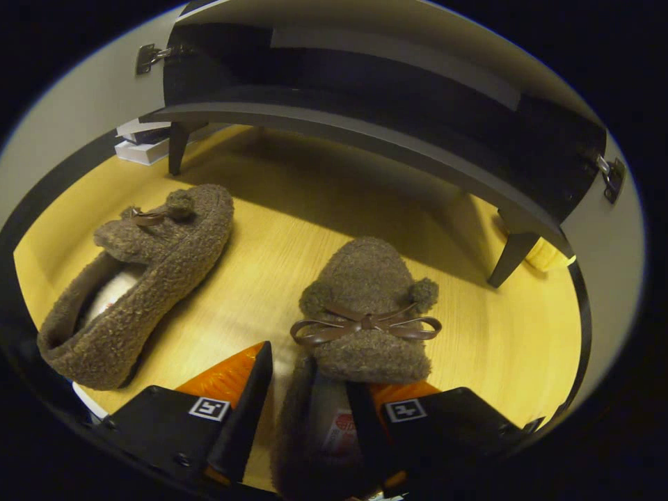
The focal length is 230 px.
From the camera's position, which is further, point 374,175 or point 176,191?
point 374,175

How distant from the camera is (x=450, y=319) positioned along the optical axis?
0.184 metres

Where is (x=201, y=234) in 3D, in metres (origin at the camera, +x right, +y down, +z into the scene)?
(-0.090, -0.013, 0.131)

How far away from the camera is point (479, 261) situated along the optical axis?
0.250 metres

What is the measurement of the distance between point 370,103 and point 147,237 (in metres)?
0.305

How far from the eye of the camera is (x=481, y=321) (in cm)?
18.9

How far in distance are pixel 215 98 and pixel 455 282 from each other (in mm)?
360

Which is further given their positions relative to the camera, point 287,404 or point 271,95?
point 271,95

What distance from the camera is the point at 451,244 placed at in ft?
0.844

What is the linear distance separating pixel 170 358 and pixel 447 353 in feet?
0.737

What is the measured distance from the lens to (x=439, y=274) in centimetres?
21.9

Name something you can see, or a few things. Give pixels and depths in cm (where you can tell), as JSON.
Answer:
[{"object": "dark cabinet leg", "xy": [177, 146], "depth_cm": 19.9}, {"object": "dark ribbon bow", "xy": [364, 325]}, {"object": "shoe cabinet", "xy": [392, 133], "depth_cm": 14.8}, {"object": "yellow wooden floor", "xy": [490, 334], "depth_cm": 18.0}]

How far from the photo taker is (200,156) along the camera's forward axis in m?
0.269

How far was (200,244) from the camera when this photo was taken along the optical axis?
13.0 cm

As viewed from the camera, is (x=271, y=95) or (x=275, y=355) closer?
(x=275, y=355)

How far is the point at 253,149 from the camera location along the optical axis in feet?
1.012

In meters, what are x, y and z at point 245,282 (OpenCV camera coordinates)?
(-0.069, 0.029, 0.163)

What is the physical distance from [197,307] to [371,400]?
0.452ft
